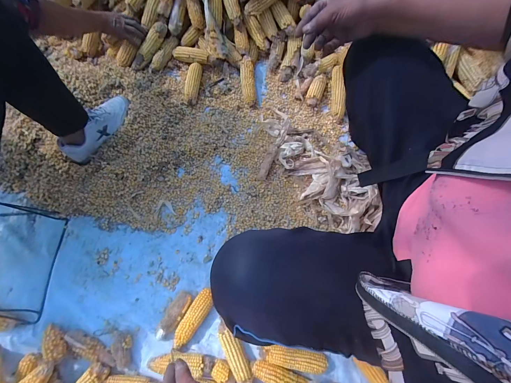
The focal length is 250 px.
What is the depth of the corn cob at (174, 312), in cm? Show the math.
Edge pixels: (187, 291), (157, 339)
Actual span ≈ 15.0 cm
Apparent span = √((187 - 157)² + (339 - 291)²) = 57 px
Distance = focal length × actual span / apparent span = 250 × 15.0 / 57 = 65.8 cm
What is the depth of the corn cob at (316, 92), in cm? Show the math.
Edge pixels: (323, 73), (309, 106)
Actual span ≈ 13.0 cm
Apparent span = √((323 - 309)² + (106 - 73)²) = 36 px
Distance = focal length × actual span / apparent span = 250 × 13.0 / 36 = 90.3 cm
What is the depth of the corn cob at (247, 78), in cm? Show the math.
Edge pixels: (246, 55), (250, 107)
Actual span ≈ 18.9 cm
Apparent span = √((250 - 246)² + (107 - 55)²) = 52 px
Distance = focal length × actual span / apparent span = 250 × 18.9 / 52 = 90.9 cm
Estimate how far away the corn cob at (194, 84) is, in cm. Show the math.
Edge pixels: (196, 62), (188, 104)
Actual span ≈ 15.3 cm
Apparent span = √((196 - 188)² + (104 - 62)²) = 43 px
Distance = focal length × actual span / apparent span = 250 × 15.3 / 43 = 89.0 cm
